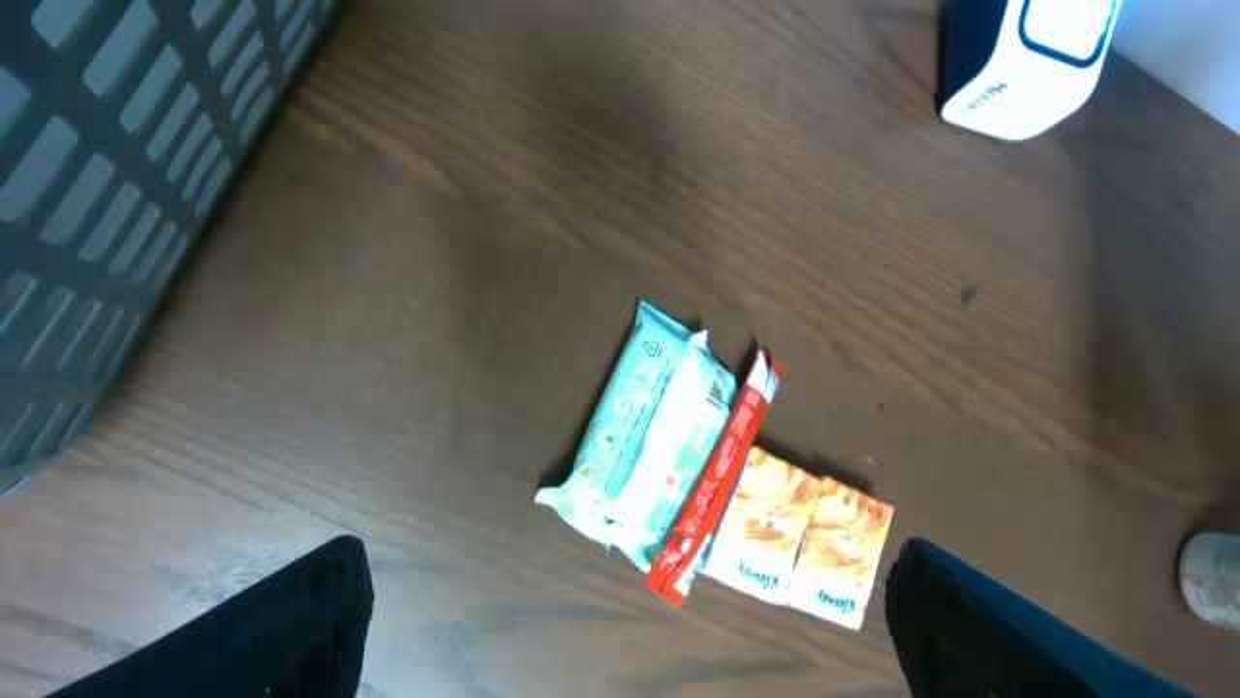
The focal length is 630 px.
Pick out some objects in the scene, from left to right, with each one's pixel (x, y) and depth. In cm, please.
1. gray plastic basket: [124, 125], 16.7 cm
2. light blue tissue packet: [663, 408], 33.8 cm
3. red stick packet: [671, 574], 32.2 cm
4. white and black device: [1012, 70], 40.4 cm

